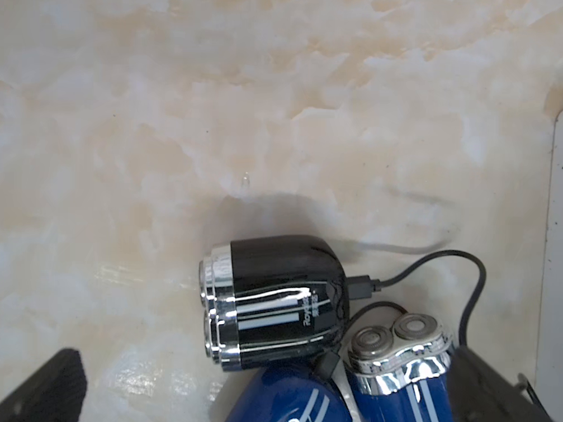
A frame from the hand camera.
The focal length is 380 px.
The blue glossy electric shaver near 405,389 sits 185 mm from the camera.
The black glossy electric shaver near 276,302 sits 176 mm from the camera.
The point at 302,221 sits 205 mm from the camera.
